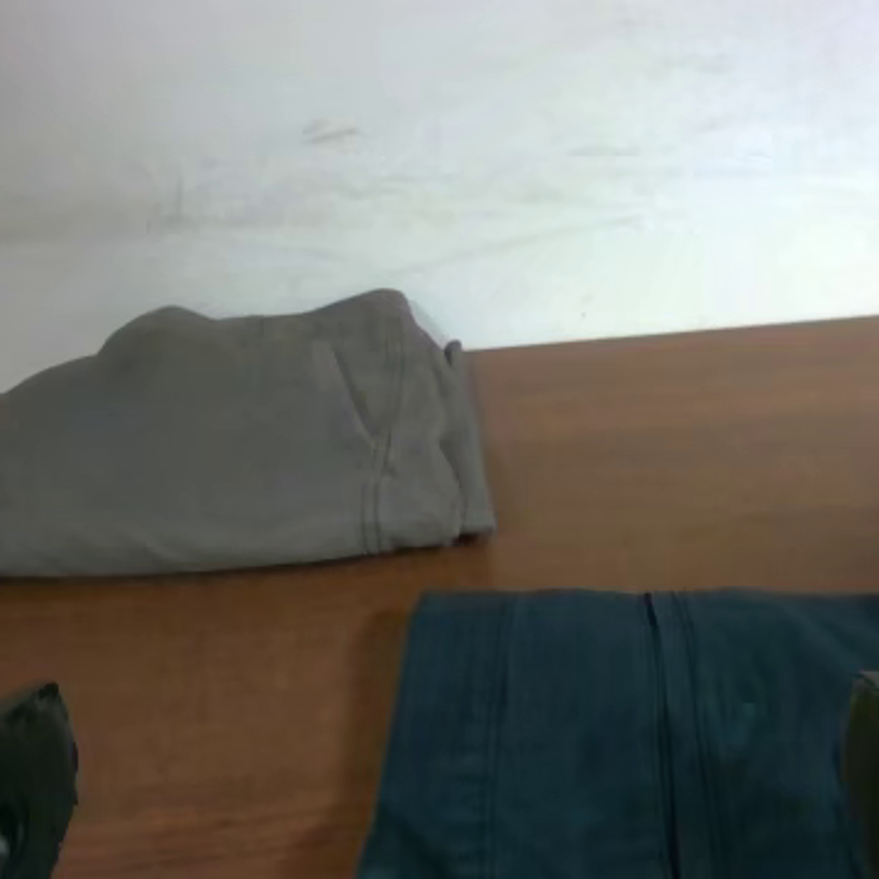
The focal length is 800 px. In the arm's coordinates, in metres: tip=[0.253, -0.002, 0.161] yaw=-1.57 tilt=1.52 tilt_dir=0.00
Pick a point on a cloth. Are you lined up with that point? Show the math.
Cloth: pixel (250, 440)
Where the gripper would land if it went straight down: below the picture
Gap right in the picture ≈ -0.130 m
Gap up in the picture ≈ 0.338 m
Picture right, in the arm's axes = (cos(yaw), sin(yaw)) = (cos(-1.57), sin(-1.57)) = (0.001, -1.000)
Picture up, in the arm's axes = (-sin(yaw), cos(yaw)) = (1.000, 0.001)
Move = gap right × picture right + gap up × picture up = -0.130 × (0.001, -1.000) + 0.338 × (1.000, 0.001) = (0.338, 0.130) m
Goal = tip + move = (0.253, -0.002) + (0.338, 0.130) = (0.591, 0.128) m
Distance to move = √(0.338² + 0.130²) = 0.362 m
Lined up (within 0.02 m)? 0.362 ≥ 0.02, so no
